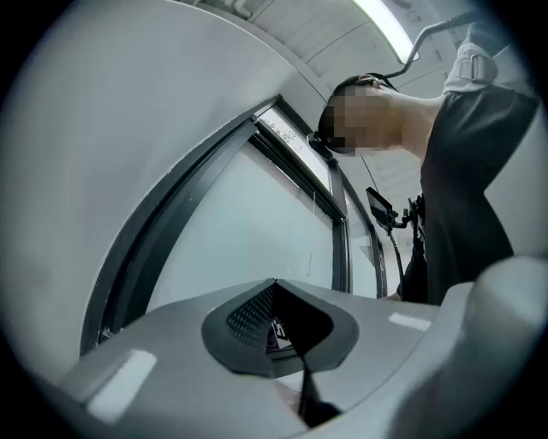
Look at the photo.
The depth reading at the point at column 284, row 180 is 57 cm.
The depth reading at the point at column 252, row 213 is 43 cm.
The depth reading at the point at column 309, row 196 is 65 cm.
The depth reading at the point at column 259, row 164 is 51 cm.
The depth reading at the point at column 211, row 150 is 33 cm.
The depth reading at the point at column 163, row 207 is 22 cm.
